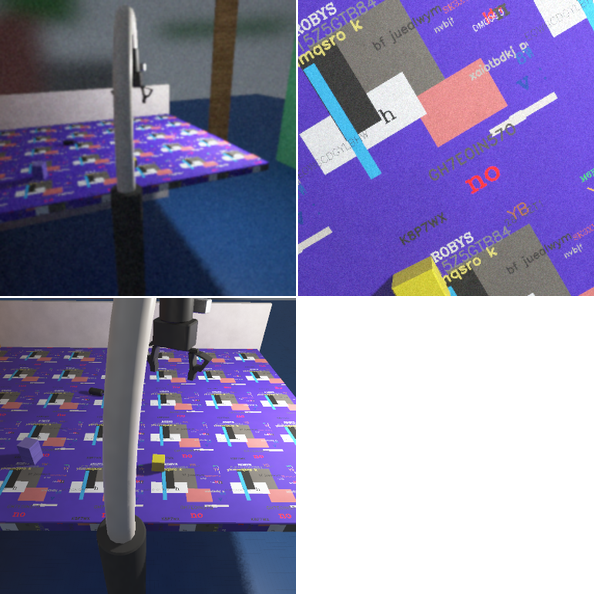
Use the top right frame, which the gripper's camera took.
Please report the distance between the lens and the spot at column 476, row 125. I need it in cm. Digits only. 31.7
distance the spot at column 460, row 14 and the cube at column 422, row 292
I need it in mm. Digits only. 181
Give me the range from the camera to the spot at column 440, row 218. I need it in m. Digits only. 0.320
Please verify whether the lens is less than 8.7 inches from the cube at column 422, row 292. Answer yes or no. no
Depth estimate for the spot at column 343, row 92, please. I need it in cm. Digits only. 31.0
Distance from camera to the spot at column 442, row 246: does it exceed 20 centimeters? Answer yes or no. yes
